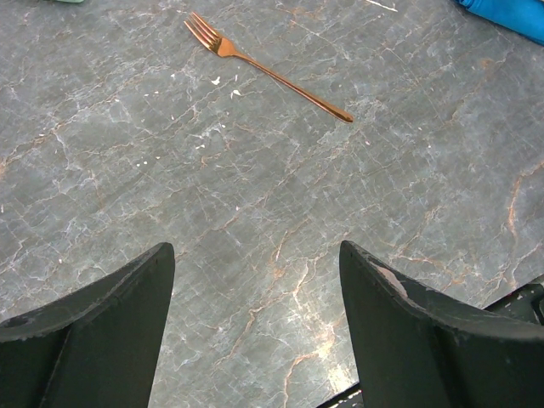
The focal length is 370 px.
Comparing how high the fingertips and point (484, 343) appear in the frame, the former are higher.
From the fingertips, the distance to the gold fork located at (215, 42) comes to 13.0 inches.
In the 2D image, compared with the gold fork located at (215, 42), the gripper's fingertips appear lower.
